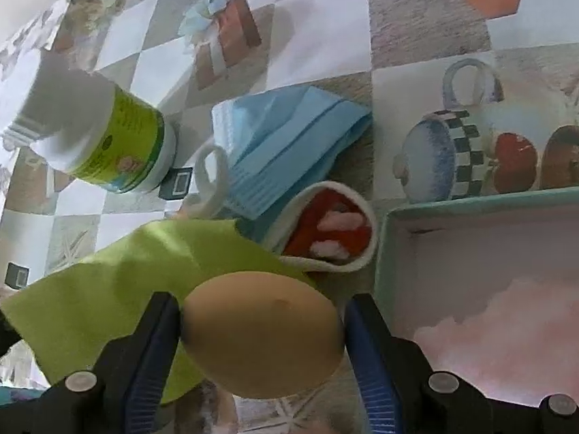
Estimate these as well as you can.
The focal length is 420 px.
Which of the blue face mask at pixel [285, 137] or the bottle at pixel [92, 131] could be slid left, as the camera sees it, without getting any closer to the other? -> the bottle
Sorting items by how far they are from the camera, farthest first, does the bottle at pixel [92, 131] come after the tan egg-shaped soft ball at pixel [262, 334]? -> no
Suppose the picture is spun 180°: on which side of the blue face mask does the bottle at pixel [92, 131] land, right or left? -> right
To drag a selection box from the center of the blue face mask to the center of the tan egg-shaped soft ball in top-origin pixel coordinates, would the y displacement be positive or negative? -> positive
Suppose a radar at the camera lens pinged once. Would the echo off the tan egg-shaped soft ball arrive before the echo off the bottle at pixel [92, 131]? -> yes
